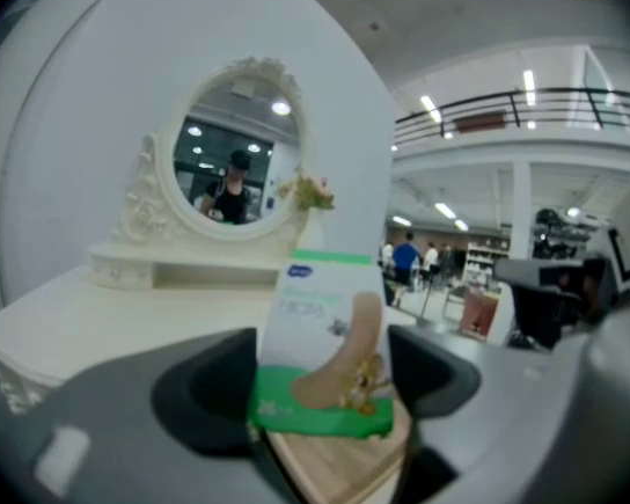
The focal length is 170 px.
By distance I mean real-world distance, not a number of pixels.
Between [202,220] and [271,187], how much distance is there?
269mm

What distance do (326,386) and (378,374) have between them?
0.026 meters

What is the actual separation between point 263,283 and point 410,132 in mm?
3819

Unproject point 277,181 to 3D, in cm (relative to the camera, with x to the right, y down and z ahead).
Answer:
(-14.2, -26.5, 61.6)

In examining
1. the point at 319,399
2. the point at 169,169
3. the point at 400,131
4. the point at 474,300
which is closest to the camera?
the point at 319,399

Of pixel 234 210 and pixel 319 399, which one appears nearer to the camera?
pixel 319 399

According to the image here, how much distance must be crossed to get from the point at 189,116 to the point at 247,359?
693mm

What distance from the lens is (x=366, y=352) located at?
0.261 feet

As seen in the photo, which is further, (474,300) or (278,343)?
(474,300)

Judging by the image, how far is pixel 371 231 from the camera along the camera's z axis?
3.195 ft

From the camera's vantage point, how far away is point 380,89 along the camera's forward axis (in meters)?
0.846

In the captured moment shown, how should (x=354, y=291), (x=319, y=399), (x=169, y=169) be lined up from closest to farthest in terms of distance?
(x=319, y=399) < (x=354, y=291) < (x=169, y=169)

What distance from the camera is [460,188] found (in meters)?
3.001

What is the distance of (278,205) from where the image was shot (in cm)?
62.6

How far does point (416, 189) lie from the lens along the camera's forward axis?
388.2 centimetres

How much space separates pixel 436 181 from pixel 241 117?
159.59 inches

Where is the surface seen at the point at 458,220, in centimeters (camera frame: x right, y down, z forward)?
(404.6, -85.3, 403.0)

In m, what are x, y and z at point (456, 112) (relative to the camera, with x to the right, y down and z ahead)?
(2.442, -2.383, 1.952)

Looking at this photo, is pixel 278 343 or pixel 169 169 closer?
pixel 278 343

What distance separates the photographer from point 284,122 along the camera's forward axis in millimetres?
583

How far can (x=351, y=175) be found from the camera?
2.656ft

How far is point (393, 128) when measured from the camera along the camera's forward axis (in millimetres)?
970

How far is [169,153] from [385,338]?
650mm
